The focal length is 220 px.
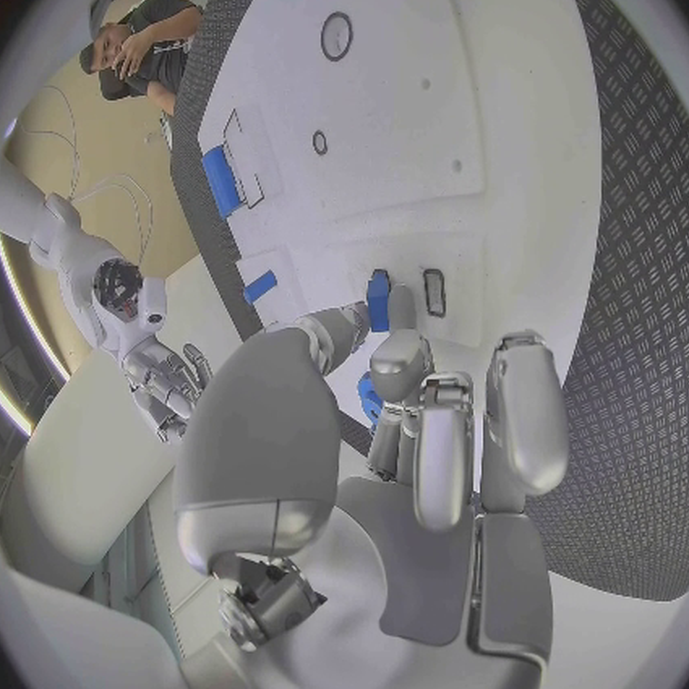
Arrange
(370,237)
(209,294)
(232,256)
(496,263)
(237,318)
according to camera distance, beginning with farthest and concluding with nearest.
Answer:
(209,294) → (237,318) → (232,256) → (370,237) → (496,263)

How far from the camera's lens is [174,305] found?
1209 millimetres

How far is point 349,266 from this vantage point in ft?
0.494

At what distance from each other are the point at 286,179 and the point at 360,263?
8.4 cm

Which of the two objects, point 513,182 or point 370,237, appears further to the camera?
point 370,237

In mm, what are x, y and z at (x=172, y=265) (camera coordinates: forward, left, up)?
(1162, 1121, 421)

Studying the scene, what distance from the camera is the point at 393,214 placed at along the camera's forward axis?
109 mm

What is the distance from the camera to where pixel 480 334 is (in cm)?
10.4

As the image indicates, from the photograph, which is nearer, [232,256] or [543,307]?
[543,307]

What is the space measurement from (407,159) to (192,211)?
0.506 m

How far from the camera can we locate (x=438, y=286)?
0.107 metres

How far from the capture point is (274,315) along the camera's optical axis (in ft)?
0.921

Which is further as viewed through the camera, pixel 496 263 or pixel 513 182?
pixel 496 263

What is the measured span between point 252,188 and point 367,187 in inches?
4.44

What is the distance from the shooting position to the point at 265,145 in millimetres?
143

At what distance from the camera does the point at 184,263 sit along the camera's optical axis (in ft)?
4.009

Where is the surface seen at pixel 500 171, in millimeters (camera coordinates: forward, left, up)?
(64, -60, 56)

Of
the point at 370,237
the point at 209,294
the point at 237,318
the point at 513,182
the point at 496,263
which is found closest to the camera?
the point at 513,182

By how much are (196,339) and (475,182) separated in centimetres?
168.4

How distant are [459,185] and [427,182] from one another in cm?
1.5

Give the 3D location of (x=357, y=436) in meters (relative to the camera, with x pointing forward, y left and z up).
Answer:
(0.354, -0.021, -0.124)

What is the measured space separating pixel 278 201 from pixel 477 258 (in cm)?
16.2

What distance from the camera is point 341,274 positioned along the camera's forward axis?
0.162 meters
